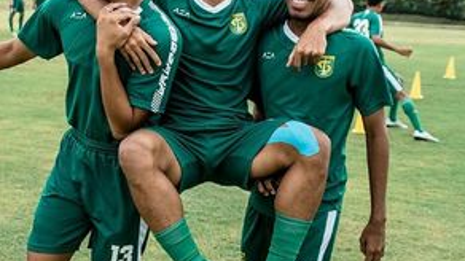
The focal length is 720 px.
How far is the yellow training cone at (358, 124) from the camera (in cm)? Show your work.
Edges: (358, 112), (354, 134)
Actual span ~ 33.3 cm
Apparent span = sqrt((358 - 354)**2 + (134 - 112)**2) = 22 px
Distance from the camera = focal length * actual span / apparent span = 720 * 33.3 / 22 = 1089.8 cm
